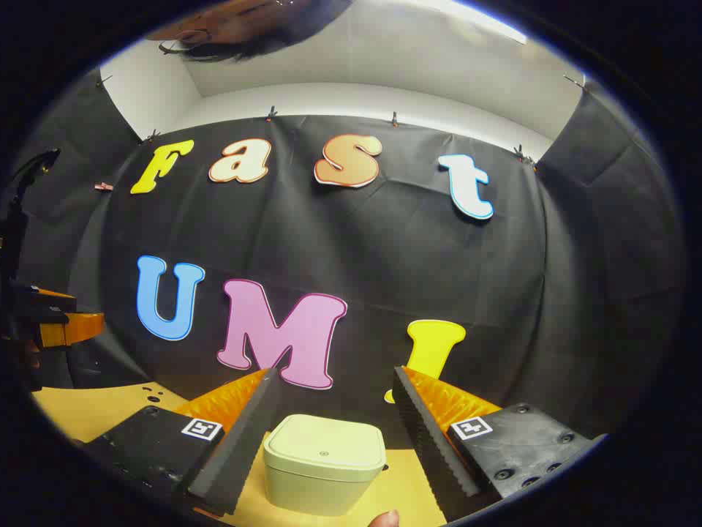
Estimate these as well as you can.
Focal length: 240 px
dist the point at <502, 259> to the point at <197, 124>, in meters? 1.455 meters
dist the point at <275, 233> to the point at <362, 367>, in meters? 0.455 meters
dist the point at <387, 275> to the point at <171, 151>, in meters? 1.008 meters
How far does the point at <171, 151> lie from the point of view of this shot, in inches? 25.6 inches
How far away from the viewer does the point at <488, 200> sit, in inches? 24.1 inches
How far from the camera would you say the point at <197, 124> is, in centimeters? 79.2 centimeters
